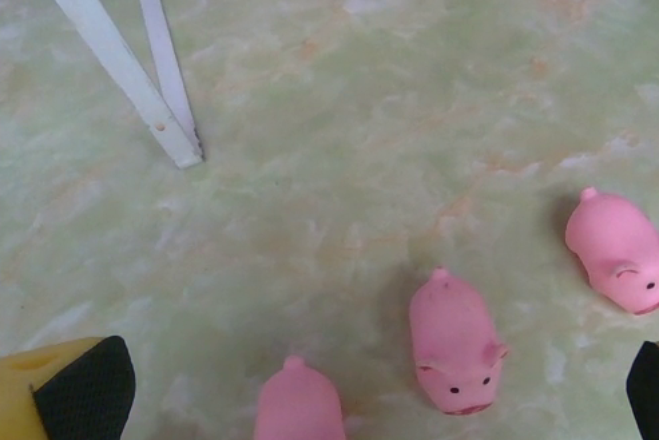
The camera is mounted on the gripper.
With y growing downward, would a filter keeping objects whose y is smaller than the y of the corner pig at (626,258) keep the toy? no
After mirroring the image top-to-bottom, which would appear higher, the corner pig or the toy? the toy
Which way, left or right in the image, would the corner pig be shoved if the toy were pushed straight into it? right
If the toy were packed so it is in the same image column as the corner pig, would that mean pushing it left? no
